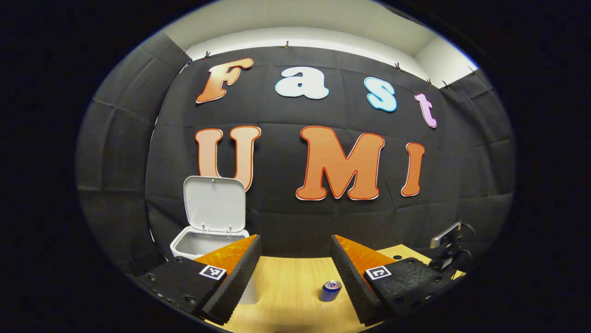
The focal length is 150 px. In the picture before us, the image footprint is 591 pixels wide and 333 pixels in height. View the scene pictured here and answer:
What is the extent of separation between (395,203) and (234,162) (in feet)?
2.598

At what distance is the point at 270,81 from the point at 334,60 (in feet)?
1.291

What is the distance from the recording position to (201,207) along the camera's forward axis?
1.307 ft

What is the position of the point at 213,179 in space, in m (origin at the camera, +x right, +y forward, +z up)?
(-0.257, 0.411, -0.037)

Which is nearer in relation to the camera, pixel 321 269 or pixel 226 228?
pixel 226 228

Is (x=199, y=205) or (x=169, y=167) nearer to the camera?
(x=199, y=205)

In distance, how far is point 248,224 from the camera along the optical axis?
597mm

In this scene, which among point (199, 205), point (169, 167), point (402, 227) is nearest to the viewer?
point (199, 205)

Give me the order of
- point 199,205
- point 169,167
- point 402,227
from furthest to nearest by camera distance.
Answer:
point 402,227, point 169,167, point 199,205

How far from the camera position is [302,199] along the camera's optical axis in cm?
57.8

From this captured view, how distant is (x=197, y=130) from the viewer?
58.7cm

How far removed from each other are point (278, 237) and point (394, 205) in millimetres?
594

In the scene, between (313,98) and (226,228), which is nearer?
(226,228)

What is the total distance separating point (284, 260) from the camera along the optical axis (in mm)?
643

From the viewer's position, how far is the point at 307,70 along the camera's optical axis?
60.2cm

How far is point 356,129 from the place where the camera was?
23.23 inches

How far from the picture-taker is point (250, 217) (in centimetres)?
59.0

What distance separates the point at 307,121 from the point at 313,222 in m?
0.482

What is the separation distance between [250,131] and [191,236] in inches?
19.70

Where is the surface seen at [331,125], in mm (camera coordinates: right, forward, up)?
(151, 584, 208)

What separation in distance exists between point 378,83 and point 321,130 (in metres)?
0.507

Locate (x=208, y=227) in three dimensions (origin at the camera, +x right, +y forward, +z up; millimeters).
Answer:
(-299, 405, -229)

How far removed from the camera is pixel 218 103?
594 millimetres
